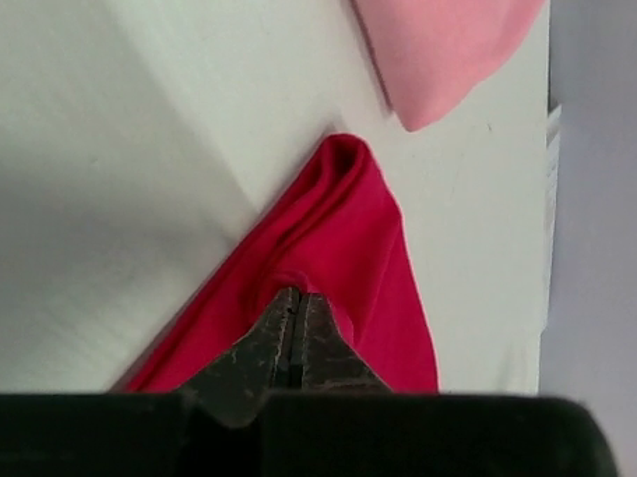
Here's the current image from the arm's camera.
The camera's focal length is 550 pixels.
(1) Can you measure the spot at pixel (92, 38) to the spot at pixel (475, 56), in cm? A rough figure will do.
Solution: Just about 13 centimeters.
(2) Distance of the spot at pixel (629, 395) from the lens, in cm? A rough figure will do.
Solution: About 66 centimeters from the camera.
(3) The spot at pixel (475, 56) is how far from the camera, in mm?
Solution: Roughly 193 millimeters.
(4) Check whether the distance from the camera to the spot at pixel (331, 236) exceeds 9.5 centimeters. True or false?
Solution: true
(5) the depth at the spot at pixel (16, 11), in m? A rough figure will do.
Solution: About 0.10 meters from the camera.
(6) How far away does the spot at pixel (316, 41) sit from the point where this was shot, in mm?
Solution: Around 172 millimeters.
